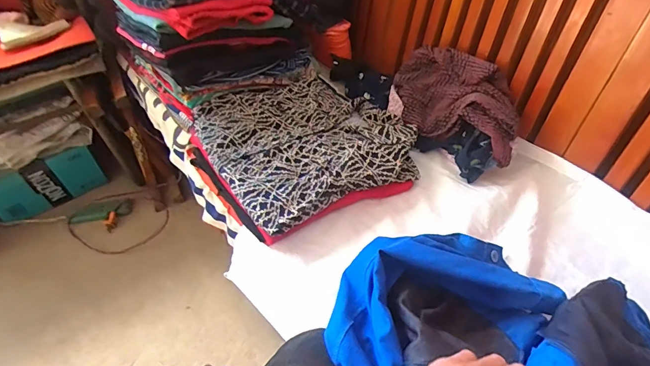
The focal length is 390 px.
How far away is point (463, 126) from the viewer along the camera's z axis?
0.671m

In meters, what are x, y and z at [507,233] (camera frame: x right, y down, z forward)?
(0.281, 0.078, 0.601)

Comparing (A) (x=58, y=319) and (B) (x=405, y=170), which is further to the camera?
(A) (x=58, y=319)

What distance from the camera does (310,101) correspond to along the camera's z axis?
78.6cm

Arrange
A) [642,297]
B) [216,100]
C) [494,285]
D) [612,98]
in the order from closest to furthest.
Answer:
[494,285]
[642,297]
[612,98]
[216,100]

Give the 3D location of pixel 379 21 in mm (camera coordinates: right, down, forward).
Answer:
(128, -380, 926)

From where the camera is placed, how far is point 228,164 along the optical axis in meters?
0.641

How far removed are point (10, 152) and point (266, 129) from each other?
85.5 centimetres

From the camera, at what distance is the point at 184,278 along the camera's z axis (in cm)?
100.9

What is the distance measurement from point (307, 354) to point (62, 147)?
103.0 centimetres

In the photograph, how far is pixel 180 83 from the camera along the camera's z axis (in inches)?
28.57

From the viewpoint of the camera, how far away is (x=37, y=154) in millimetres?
1090

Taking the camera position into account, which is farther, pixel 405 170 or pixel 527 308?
pixel 405 170

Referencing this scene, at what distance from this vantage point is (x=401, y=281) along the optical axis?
470 millimetres

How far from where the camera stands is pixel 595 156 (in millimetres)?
624

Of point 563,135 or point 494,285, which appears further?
point 563,135

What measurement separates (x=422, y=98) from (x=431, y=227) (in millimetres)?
266

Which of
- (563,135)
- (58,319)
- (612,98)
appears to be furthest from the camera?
(58,319)

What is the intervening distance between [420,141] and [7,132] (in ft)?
3.348

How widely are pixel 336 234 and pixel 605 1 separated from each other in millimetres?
517

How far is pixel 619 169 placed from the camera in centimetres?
60.1

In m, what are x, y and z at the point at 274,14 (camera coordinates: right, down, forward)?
(-0.092, -0.309, 0.727)

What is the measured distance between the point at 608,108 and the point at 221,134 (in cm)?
61.8
